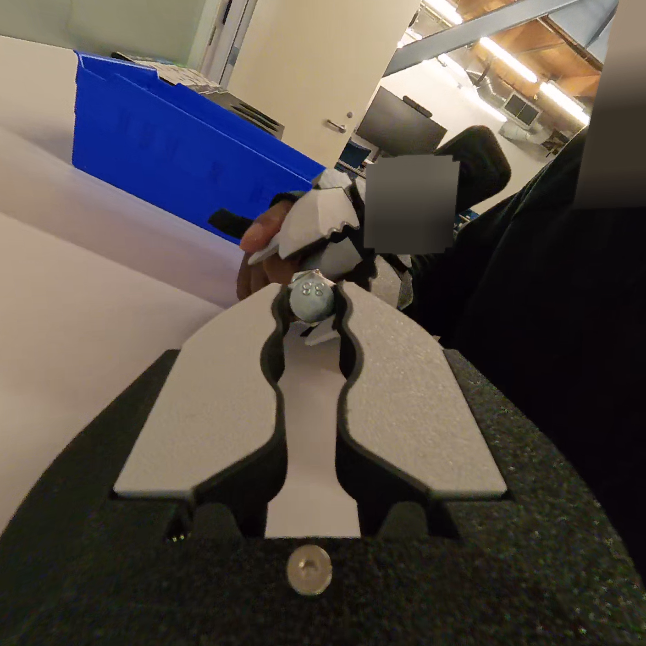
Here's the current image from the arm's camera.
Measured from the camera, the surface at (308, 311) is 12.4 cm away.
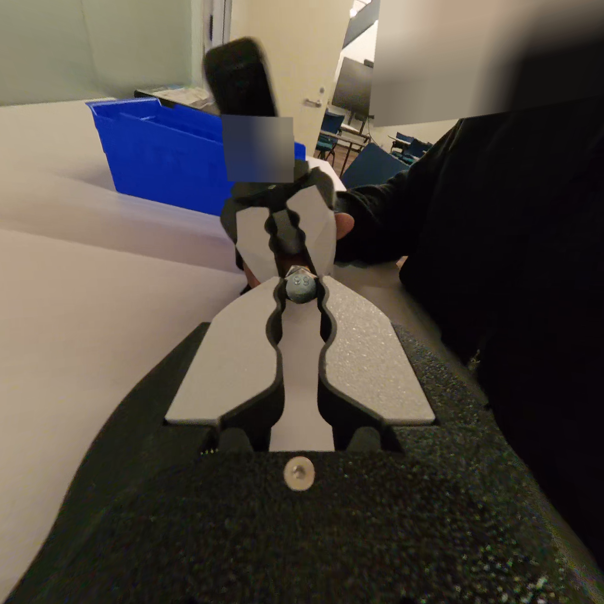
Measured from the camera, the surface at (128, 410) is 6.5 cm away.
